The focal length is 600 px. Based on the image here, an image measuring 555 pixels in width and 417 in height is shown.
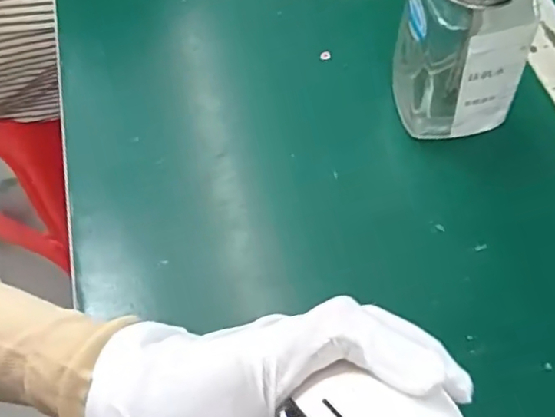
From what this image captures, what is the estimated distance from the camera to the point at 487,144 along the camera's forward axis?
14.28 inches

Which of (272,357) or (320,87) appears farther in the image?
(320,87)

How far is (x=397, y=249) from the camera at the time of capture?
0.325 meters

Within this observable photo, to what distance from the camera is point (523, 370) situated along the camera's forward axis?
0.947 ft

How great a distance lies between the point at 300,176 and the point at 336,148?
1.18 inches

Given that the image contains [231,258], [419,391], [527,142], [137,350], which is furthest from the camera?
[527,142]

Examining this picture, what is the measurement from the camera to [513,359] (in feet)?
0.956

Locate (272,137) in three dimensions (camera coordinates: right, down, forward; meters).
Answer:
(-0.003, -0.043, 0.370)

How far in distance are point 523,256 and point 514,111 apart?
3.83 inches

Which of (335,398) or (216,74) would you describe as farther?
(216,74)

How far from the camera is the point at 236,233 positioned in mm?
335

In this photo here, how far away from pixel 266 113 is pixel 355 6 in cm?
11.4

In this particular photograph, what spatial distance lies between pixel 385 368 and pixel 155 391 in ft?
0.289

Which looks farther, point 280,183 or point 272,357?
point 280,183

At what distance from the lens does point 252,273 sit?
32.4cm

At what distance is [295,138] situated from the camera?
14.46 inches

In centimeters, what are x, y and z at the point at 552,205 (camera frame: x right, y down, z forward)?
(15.3, -0.2, 34.1)

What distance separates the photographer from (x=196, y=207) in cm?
34.4

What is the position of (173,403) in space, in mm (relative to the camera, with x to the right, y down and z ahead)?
(-39, 74, 225)

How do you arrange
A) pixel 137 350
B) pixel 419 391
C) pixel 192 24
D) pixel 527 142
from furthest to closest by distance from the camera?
pixel 192 24
pixel 527 142
pixel 137 350
pixel 419 391

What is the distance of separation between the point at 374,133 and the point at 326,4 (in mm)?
120

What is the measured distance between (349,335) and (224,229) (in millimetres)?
144

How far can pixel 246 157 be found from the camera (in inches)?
14.28
